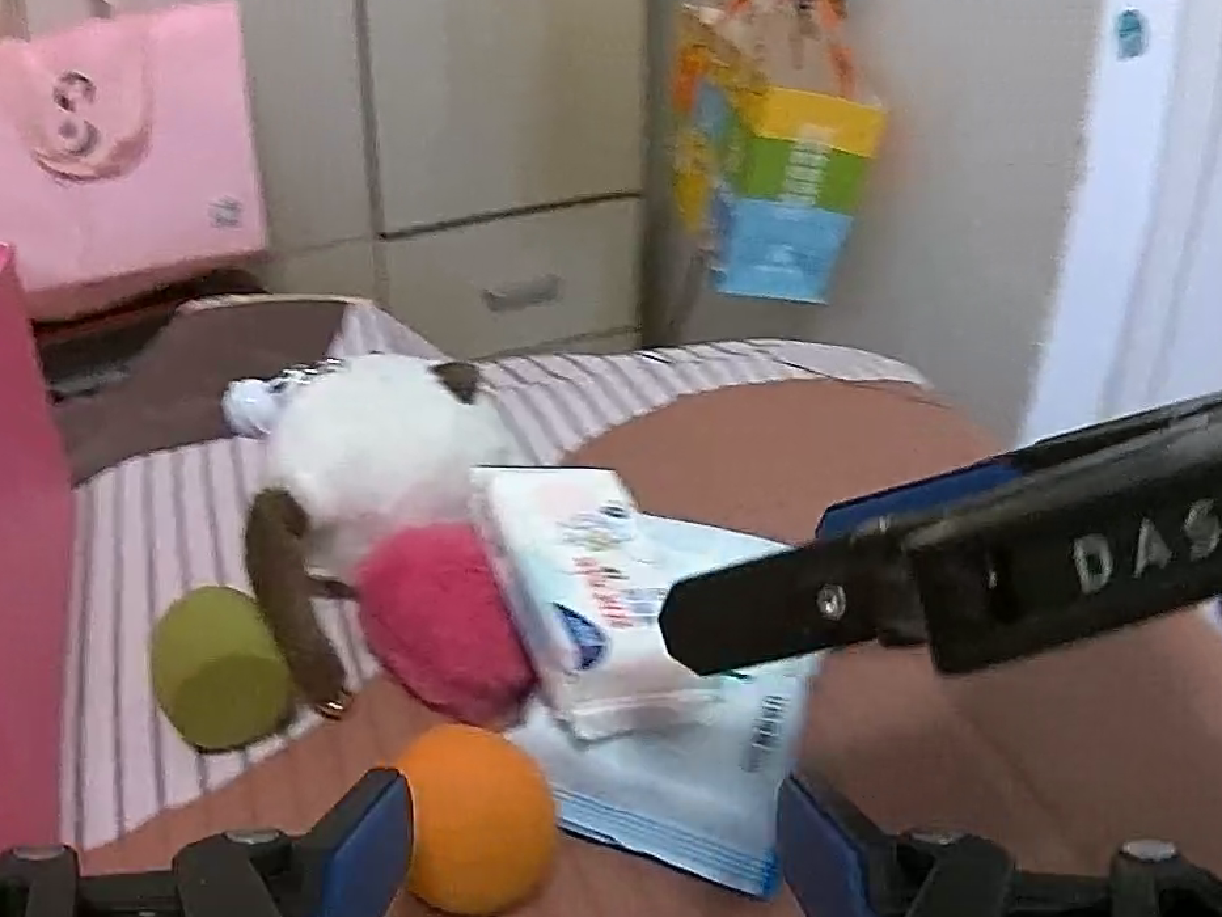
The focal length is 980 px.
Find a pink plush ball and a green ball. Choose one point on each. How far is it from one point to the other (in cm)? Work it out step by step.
Pink plush ball: pixel (444, 634), depth: about 25.6 cm
Green ball: pixel (218, 671), depth: about 23.8 cm
Difference in the image plane: about 5.8 cm
Depth difference = 25.6 - 23.8 = 1.8 cm
Distance = sqrt(difference in the image plane^2 + depth difference^2) = sqrt(5.8^2 + 1.8^2) = 6.1 cm
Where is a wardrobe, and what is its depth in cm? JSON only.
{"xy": [313, 16], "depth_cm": 86.2}
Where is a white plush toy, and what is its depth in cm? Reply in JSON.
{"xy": [379, 448], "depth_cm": 27.9}
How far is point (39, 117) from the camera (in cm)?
71.3
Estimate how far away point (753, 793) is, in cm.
22.7
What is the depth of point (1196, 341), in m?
0.699
